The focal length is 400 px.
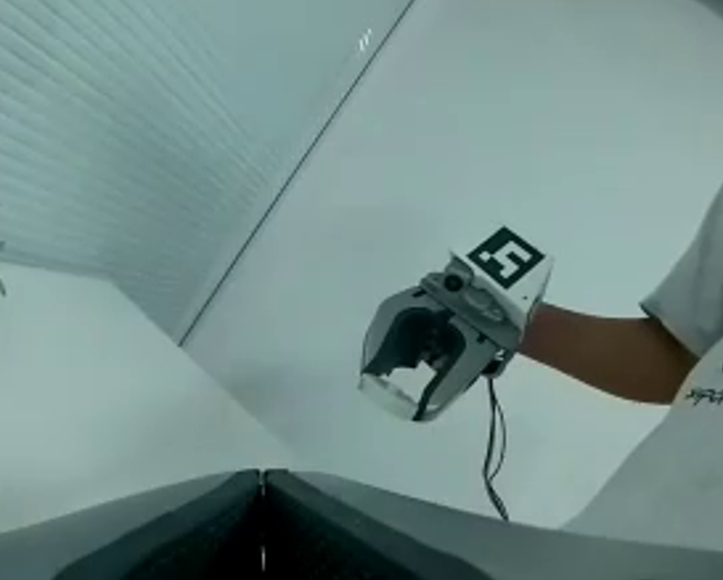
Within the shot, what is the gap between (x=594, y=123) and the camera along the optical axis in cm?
109.5

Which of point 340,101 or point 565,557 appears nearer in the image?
point 565,557

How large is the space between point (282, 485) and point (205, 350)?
101.2cm

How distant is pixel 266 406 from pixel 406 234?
0.58 m

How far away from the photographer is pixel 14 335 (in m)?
0.32

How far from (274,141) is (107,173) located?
44.9cm

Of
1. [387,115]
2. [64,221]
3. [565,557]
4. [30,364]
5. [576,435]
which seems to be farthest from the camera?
[387,115]

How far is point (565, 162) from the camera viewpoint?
1.08m

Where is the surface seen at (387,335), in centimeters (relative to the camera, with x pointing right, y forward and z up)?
(2.4, 36.6, -4.1)

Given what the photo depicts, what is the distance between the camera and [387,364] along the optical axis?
1.214ft

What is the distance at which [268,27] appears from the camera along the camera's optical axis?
0.65 m

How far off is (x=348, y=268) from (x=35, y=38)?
0.83 m

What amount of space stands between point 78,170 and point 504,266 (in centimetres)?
56.3

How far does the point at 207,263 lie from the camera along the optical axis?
0.93 metres

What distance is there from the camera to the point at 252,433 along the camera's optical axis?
0.51m

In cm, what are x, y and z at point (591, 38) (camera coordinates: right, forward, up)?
(77.5, 113.2, 78.3)

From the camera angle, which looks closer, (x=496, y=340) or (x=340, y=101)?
(x=496, y=340)

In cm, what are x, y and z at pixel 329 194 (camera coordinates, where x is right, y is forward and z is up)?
(-8.0, 106.1, 25.7)

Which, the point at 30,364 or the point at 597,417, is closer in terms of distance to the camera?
the point at 30,364

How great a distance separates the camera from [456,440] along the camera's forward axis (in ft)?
3.14

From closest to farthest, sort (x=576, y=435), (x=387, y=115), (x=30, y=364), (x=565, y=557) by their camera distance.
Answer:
(x=565, y=557)
(x=30, y=364)
(x=576, y=435)
(x=387, y=115)

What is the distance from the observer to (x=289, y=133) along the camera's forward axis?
93.4 cm

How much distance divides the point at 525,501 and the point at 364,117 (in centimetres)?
107.6
